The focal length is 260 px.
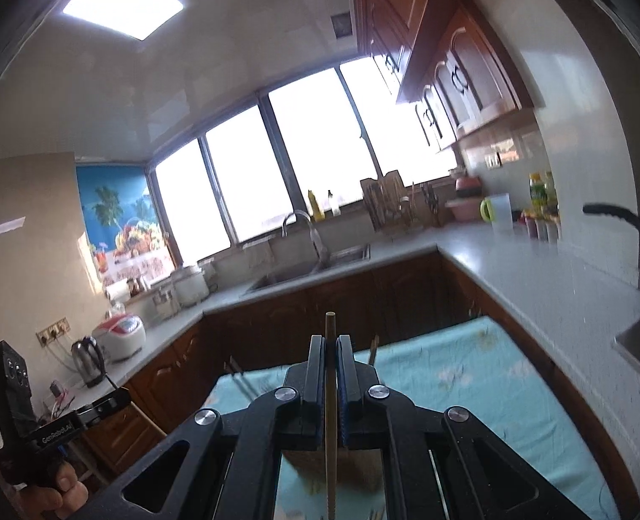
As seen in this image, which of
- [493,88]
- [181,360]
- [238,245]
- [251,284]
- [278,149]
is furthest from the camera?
[238,245]

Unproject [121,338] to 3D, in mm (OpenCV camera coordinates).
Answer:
(-1000, 371, 978)

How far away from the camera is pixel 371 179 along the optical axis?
157.2 centimetres

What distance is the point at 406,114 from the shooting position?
1664mm

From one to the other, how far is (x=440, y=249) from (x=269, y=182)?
4.733 ft

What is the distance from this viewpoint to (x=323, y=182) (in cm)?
192.3

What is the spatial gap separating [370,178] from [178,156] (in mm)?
1818

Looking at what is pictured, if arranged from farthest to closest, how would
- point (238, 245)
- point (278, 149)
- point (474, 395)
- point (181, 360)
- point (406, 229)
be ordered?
point (238, 245), point (278, 149), point (406, 229), point (181, 360), point (474, 395)

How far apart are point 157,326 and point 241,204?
119.2cm

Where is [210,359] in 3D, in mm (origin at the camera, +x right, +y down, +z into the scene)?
(-686, 607, 1431)

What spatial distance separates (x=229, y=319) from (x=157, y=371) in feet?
1.84

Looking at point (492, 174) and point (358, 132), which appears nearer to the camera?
point (492, 174)

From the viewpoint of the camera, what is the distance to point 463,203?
134.0 centimetres

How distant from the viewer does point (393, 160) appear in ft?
5.88

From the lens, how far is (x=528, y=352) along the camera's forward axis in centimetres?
38.9

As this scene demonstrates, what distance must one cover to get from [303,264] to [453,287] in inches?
40.82

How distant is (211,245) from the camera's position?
7.267 ft

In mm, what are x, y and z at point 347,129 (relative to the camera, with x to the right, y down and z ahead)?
(204, -1006, 1807)

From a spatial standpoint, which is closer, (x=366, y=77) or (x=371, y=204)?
(x=371, y=204)

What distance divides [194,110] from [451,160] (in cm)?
208.0

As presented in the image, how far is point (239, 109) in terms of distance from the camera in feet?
6.20

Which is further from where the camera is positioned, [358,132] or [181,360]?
[358,132]

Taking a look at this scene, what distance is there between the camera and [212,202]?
2.13m
